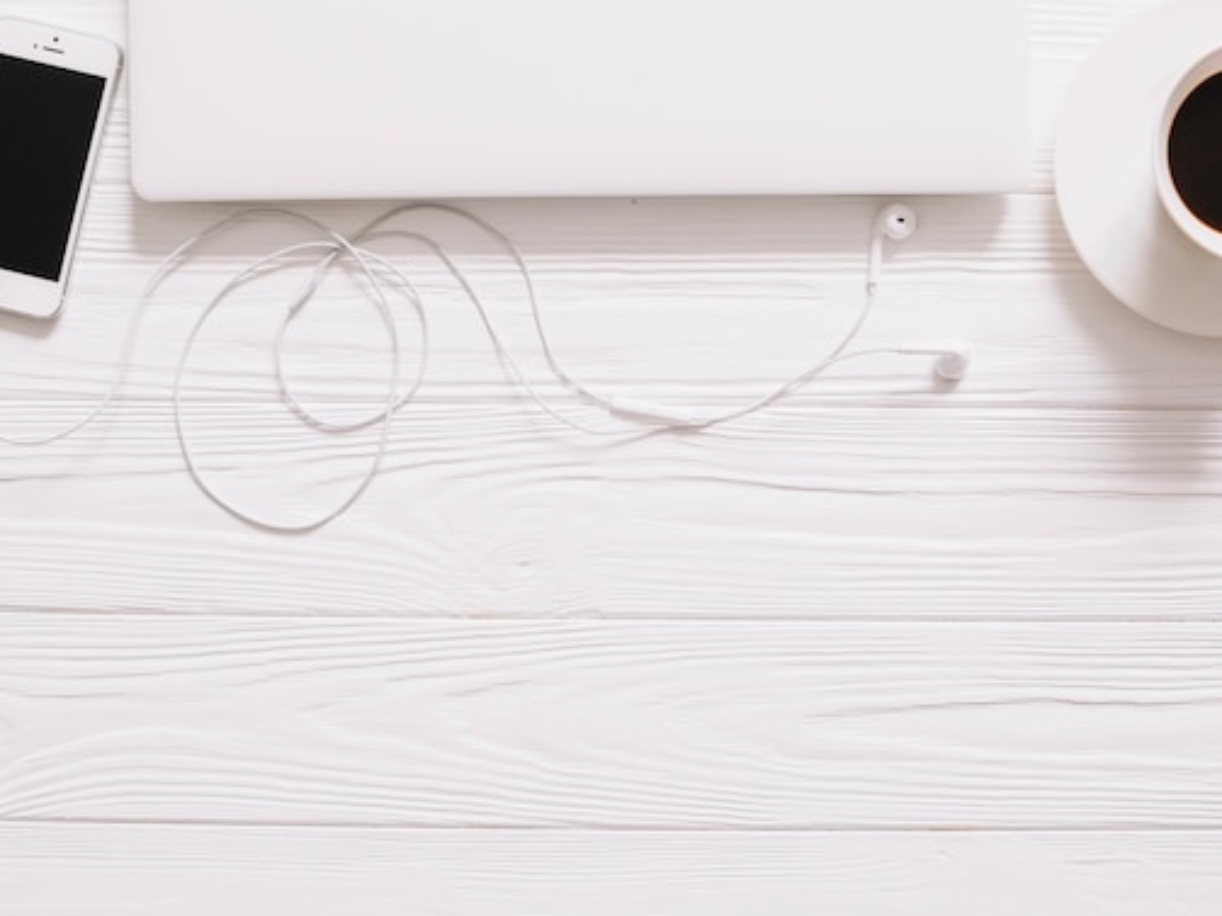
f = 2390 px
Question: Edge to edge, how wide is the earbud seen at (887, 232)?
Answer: 1.5 centimetres.

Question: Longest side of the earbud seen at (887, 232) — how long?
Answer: 4.0 centimetres.

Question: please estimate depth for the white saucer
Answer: 102.4 centimetres.

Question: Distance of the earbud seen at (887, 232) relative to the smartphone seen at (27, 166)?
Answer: 37.4 centimetres.

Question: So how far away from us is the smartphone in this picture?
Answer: 103.6 centimetres.

